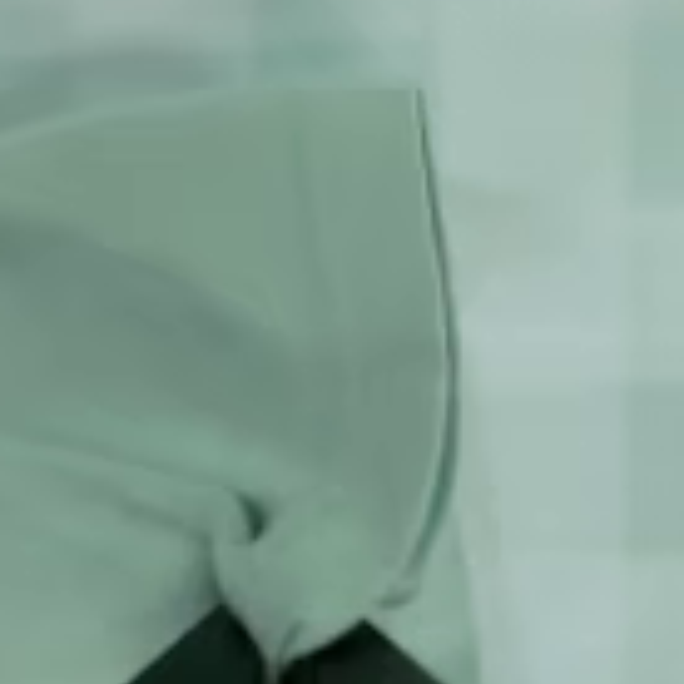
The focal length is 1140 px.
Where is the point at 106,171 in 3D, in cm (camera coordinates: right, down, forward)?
(-5.7, -4.1, 27.4)

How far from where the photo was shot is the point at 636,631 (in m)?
0.28

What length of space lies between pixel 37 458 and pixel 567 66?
0.16m

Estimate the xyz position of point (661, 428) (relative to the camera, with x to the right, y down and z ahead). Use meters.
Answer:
(0.075, 0.021, 0.273)

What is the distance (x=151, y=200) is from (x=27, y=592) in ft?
0.35

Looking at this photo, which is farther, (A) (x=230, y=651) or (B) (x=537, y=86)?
(B) (x=537, y=86)

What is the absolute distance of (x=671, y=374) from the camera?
27.1 centimetres

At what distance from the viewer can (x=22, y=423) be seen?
280 millimetres

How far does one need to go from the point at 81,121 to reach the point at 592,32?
0.12 metres

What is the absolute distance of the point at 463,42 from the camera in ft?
0.86

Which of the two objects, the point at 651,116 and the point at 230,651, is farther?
the point at 651,116

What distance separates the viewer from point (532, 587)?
0.29 m

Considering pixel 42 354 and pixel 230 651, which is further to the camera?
pixel 42 354

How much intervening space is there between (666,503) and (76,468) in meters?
0.14

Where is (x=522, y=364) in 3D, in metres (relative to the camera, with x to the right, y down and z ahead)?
(0.044, 0.006, 0.283)

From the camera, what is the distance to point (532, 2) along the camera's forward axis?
0.859 feet

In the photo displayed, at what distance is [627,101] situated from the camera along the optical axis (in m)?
0.26

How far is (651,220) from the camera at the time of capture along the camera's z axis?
26.7 centimetres

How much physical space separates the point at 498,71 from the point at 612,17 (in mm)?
27

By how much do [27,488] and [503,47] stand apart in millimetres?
158

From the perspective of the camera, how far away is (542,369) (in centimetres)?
28.3
